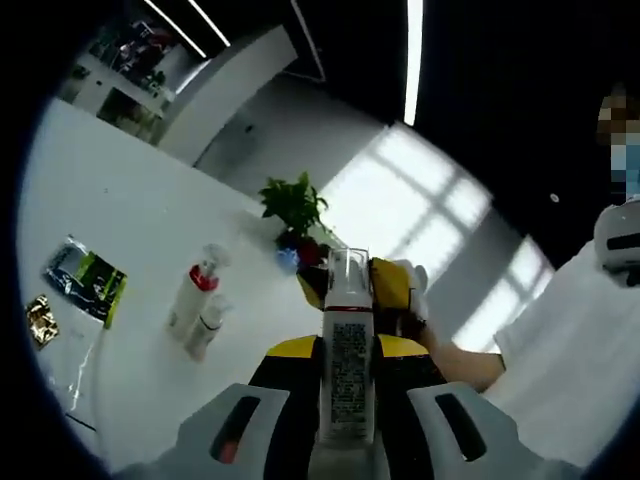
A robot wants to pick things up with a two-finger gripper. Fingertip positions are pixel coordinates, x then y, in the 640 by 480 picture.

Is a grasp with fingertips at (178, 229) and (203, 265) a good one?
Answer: No

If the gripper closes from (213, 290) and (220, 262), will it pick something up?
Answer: Yes

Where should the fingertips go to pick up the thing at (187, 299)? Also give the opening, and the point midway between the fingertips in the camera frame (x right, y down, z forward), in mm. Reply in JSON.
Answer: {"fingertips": [[186, 266], [228, 275]], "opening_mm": 73, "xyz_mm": [-173, 33, 240]}

